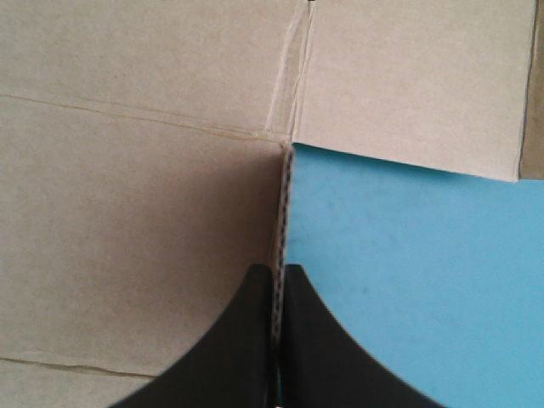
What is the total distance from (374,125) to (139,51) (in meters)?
0.110

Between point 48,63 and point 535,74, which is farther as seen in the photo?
point 535,74

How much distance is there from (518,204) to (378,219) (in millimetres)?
76

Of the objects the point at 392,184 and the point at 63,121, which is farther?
the point at 392,184

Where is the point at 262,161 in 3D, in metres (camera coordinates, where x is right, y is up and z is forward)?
(-0.004, 0.010, 0.188)

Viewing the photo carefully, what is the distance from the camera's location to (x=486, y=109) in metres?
0.205

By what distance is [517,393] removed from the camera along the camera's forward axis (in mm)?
216

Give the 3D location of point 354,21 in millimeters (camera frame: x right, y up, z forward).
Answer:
(39, 76, 197)

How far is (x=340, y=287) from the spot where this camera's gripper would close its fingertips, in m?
0.084

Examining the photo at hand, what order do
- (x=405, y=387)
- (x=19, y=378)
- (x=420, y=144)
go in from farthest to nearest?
1. (x=420, y=144)
2. (x=19, y=378)
3. (x=405, y=387)

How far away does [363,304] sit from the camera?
201 mm

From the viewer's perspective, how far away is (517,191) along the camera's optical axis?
0.216 m

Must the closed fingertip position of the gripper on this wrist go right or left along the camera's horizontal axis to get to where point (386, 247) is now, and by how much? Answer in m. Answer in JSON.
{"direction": "right", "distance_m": 0.054}

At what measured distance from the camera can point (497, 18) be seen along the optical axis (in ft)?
0.681

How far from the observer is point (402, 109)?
200mm

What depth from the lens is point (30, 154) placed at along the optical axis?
0.171m

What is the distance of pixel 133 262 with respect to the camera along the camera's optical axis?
0.178 meters

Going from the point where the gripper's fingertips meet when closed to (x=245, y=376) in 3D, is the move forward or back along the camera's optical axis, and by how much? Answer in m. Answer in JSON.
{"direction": "back", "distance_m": 0.055}

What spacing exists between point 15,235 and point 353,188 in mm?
146

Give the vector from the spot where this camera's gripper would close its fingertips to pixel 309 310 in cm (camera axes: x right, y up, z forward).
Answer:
(0.7, 0.4, -3.0)

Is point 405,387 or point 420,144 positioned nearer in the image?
point 405,387

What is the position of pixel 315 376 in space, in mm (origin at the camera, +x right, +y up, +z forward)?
(7, -31, 68)

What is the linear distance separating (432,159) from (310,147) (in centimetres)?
5.9

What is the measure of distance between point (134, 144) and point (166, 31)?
0.050 m

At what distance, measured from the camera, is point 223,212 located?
0.605ft

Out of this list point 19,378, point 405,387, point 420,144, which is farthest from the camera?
point 420,144

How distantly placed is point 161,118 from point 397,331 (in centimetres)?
14.8
